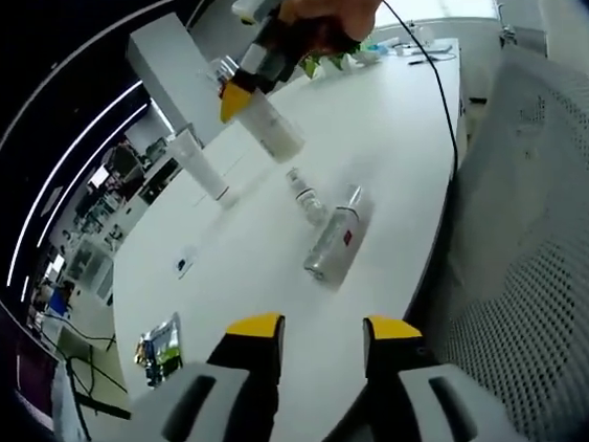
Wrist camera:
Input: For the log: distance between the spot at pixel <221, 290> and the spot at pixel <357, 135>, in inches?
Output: 14.7
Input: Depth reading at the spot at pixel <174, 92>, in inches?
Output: 84.3
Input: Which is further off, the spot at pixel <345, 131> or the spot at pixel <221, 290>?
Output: spot at pixel <345, 131>
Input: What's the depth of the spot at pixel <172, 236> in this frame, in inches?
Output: 21.0
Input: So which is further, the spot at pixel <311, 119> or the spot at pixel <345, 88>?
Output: spot at pixel <345, 88>
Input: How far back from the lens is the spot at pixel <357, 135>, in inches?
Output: 16.0
